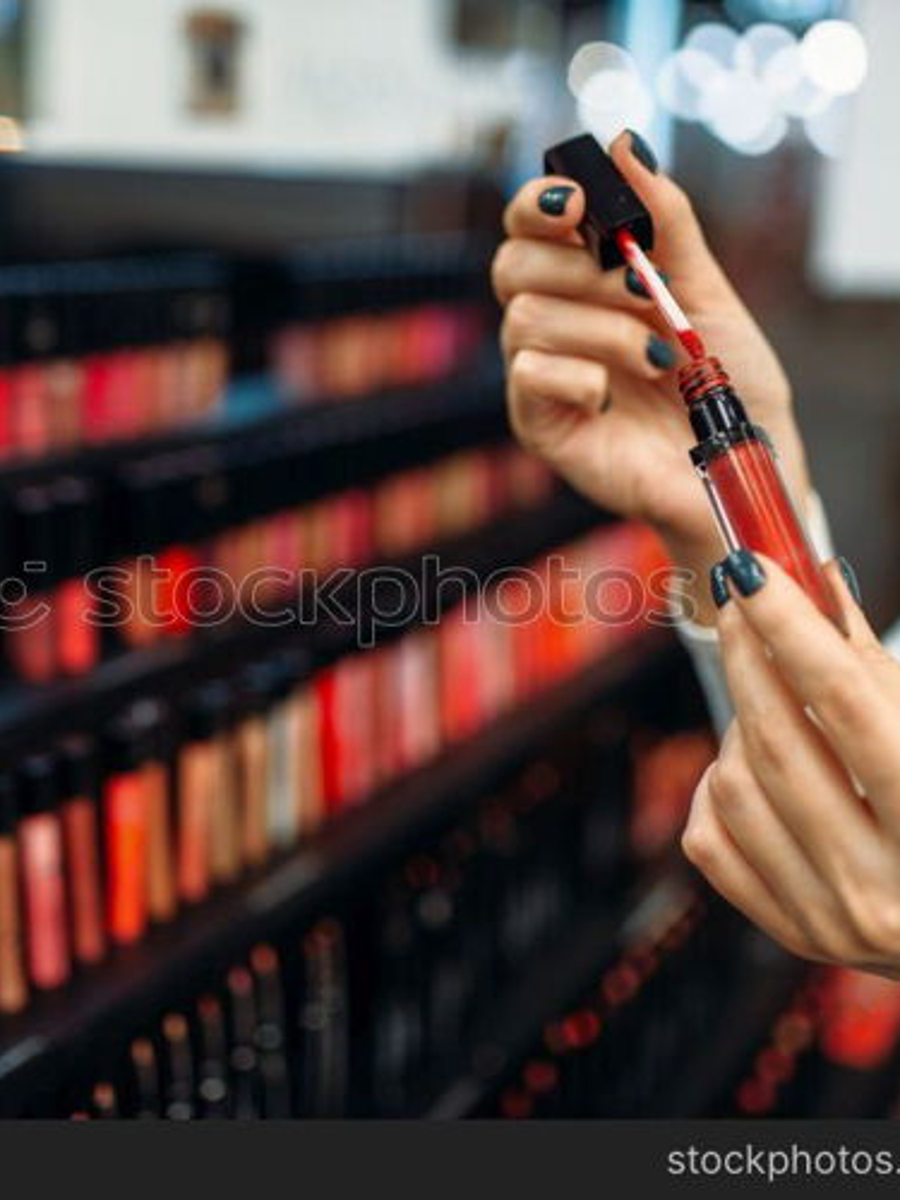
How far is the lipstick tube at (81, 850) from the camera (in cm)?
88.7
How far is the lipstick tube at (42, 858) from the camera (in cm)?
85.5
